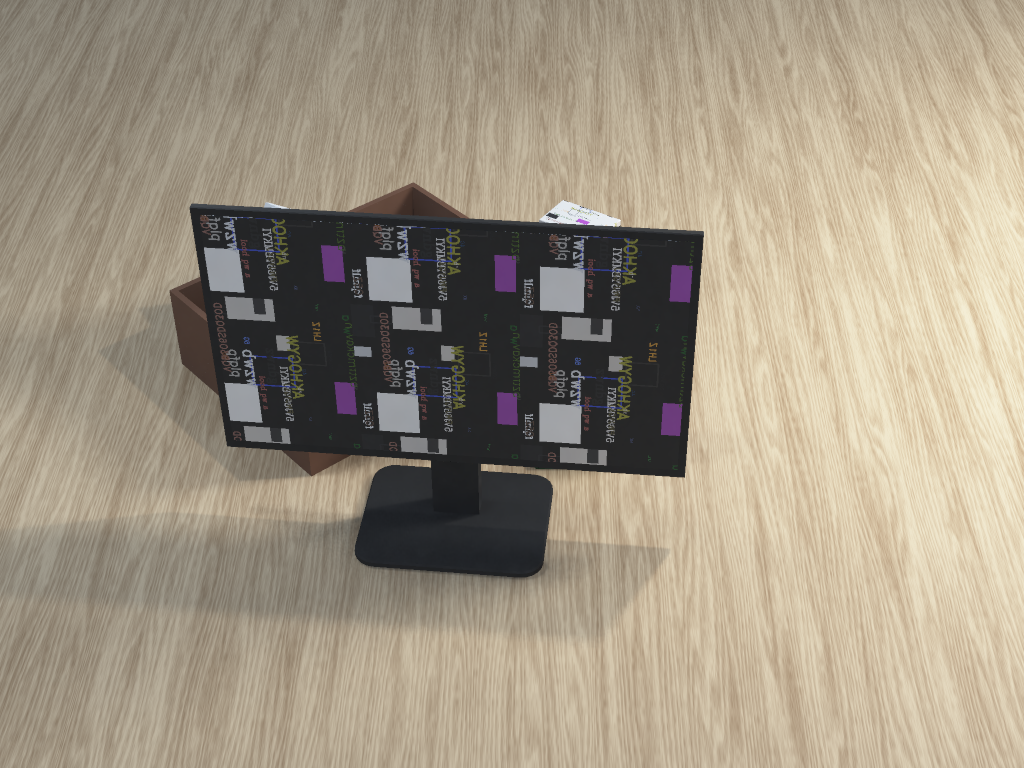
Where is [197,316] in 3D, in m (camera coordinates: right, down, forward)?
(-0.399, -0.086, 2.048)

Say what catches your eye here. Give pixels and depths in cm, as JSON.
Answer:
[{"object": "monitor", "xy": [452, 362], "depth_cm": 175.9}]

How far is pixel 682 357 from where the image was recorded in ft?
5.641

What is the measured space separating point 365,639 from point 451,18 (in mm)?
1521

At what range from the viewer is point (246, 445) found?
6.137 ft

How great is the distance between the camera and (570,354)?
1.734 meters

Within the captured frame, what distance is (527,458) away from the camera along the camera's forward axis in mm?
1834

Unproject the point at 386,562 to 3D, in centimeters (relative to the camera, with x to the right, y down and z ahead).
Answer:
(-14.4, 20.5, 185.1)

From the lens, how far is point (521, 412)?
1.792 meters

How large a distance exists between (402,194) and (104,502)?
622 millimetres

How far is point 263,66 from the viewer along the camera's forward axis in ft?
9.245

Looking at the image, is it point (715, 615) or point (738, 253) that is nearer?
point (715, 615)

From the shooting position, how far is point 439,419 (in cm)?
181.2

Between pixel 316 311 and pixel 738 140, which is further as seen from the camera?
pixel 738 140

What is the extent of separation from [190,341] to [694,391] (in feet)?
2.166

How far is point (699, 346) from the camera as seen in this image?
217.9 centimetres

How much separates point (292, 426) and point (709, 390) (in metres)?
0.573

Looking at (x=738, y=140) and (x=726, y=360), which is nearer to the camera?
(x=726, y=360)
